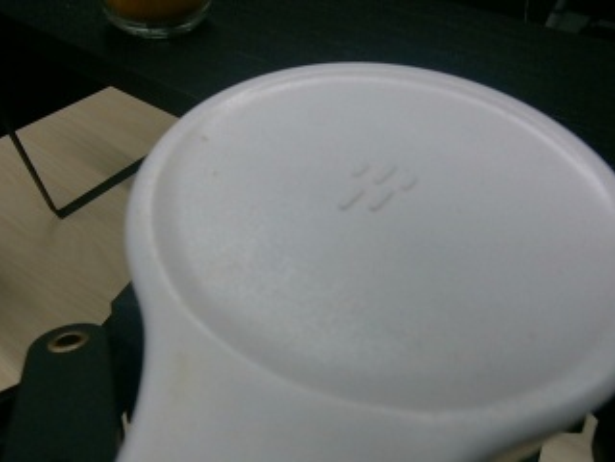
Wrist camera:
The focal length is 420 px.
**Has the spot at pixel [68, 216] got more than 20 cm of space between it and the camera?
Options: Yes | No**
Yes

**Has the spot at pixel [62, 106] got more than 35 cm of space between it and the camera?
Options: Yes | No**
Yes

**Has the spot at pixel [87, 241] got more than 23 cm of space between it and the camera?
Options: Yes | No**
Yes

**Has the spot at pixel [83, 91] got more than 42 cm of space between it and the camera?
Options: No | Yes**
Yes

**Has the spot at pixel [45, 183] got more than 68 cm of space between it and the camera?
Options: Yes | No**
No

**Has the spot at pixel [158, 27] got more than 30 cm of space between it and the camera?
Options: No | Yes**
No

